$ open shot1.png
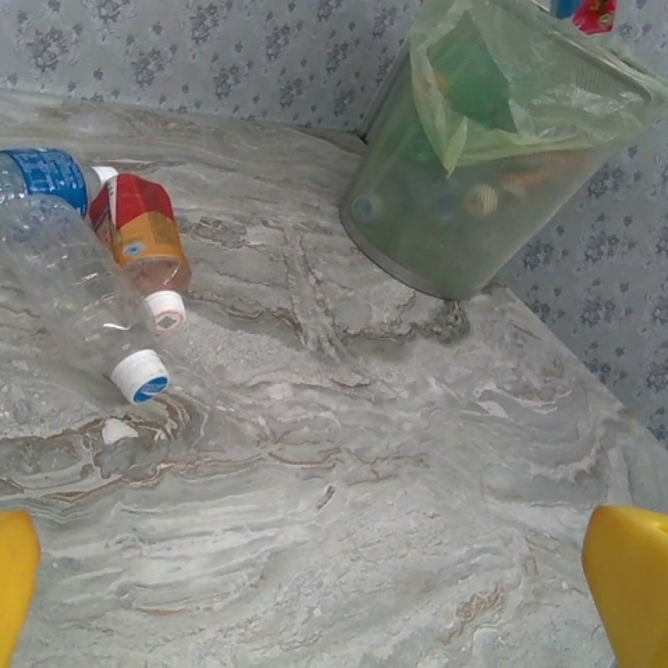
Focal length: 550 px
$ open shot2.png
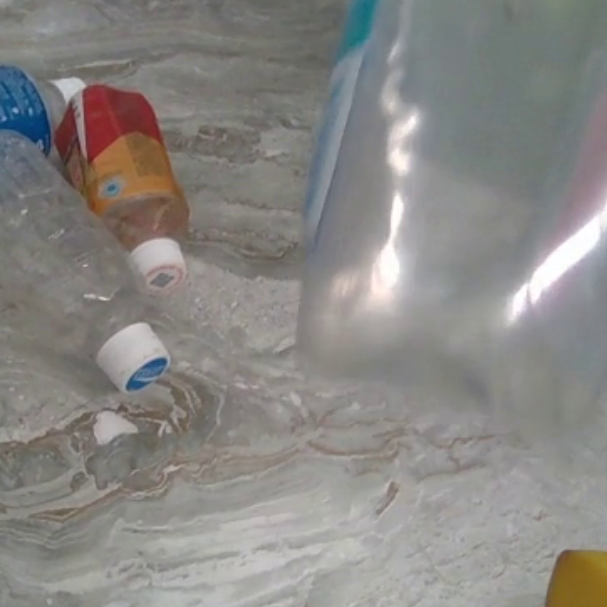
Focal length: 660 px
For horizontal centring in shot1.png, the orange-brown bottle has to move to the right.
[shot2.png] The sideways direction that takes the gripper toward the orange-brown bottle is left.
